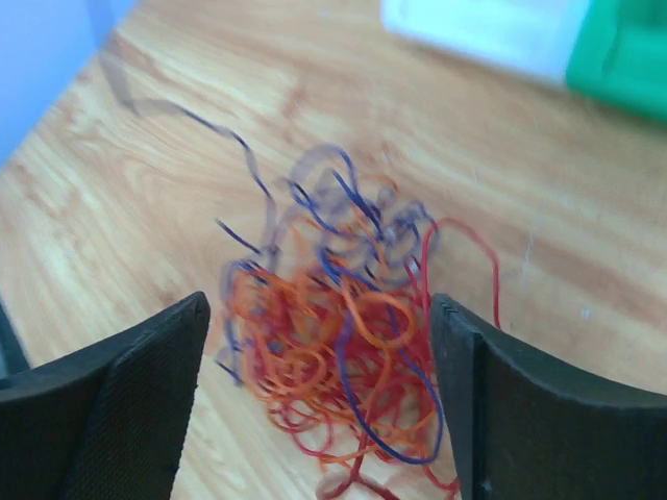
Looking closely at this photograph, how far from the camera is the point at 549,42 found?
0.679ft

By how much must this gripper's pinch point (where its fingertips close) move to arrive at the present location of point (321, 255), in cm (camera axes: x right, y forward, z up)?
(-0.2, 11.5, 1.5)

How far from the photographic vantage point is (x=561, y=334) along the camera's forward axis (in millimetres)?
196

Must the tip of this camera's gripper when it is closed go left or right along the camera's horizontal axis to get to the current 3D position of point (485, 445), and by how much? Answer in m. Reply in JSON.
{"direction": "right", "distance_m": 0.037}

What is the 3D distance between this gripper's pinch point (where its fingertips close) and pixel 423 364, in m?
0.09

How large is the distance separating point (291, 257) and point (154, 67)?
11.25 inches

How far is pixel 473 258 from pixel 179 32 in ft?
1.25

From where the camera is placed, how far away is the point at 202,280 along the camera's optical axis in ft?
0.99

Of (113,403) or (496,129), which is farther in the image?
(496,129)

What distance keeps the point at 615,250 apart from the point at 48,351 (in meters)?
0.38

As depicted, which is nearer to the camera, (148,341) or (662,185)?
(148,341)

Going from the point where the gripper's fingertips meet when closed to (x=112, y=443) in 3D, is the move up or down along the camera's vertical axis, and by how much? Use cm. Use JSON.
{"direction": "down", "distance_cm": 1.8}

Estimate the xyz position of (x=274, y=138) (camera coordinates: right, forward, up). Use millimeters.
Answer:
(-42, 324, 81)

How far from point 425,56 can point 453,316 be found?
225 mm

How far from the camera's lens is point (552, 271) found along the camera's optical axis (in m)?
0.21

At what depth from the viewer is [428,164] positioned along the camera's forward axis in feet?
0.85

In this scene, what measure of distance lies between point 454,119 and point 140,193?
10.09 inches

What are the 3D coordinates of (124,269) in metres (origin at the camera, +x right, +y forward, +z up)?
(-0.159, 0.343, -0.015)

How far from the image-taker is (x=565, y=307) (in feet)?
0.65

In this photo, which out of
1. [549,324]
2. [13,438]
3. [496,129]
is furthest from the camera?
[496,129]

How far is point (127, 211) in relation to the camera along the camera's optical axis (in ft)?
1.21

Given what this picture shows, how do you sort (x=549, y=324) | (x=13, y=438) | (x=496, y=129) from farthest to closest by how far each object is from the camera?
(x=496, y=129), (x=549, y=324), (x=13, y=438)

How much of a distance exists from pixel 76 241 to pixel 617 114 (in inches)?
15.81

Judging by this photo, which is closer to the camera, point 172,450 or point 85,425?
point 85,425

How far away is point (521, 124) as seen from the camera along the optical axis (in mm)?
242

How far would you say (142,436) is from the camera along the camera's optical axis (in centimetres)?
9.9

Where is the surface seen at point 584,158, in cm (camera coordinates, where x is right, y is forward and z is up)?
(12.5, 22.0, 4.5)
